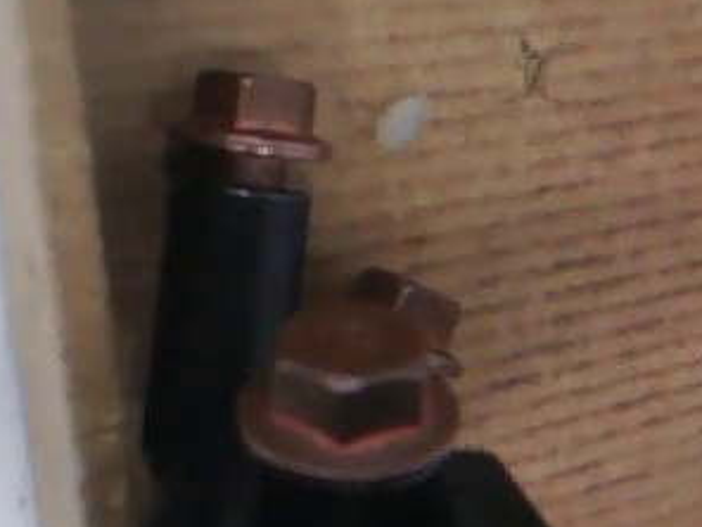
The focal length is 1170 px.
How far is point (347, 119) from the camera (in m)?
0.166
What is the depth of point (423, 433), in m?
0.103
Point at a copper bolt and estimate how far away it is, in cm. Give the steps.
Location: (250, 117)
Opposite edges: (182, 121), (319, 138)
Apparent size = sqrt((319 - 182)**2 + (138 - 121)**2) = 138 px
Physical size ~ 1.7 cm
Distance from the camera = focal length * physical size / apparent size = 1170 * 1.7 / 138 = 14.4 cm
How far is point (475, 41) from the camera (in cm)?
17.5
